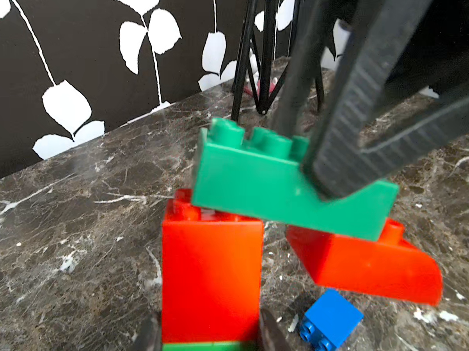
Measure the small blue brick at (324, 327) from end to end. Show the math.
Real span ~ 4.8 cm
Opposite edges: (310, 344), (347, 301)
Apparent span = sqrt((347 - 310)**2 + (344 - 301)**2) = 57 px
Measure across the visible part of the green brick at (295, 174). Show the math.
Real span ~ 2.6 cm
Opposite edges: (286, 223), (303, 138)
Apparent span = sqrt((303 - 286)**2 + (223 - 138)**2) = 87 px
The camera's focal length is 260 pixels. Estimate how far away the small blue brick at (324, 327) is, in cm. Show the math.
Distance from the camera = focal length * real span / apparent span = 260 * 4.8 / 57 = 21.9 cm
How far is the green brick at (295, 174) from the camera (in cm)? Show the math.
Distance from the camera = focal length * real span / apparent span = 260 * 2.6 / 87 = 7.8 cm
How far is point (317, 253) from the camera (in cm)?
9.1
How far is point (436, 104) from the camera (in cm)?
7.1
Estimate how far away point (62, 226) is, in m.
0.366
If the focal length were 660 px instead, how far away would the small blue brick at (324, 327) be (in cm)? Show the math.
Distance from the camera = focal length * real span / apparent span = 660 * 4.8 / 57 = 55.6 cm
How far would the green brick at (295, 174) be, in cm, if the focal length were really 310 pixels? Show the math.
Distance from the camera = focal length * real span / apparent span = 310 * 2.6 / 87 = 9.3 cm
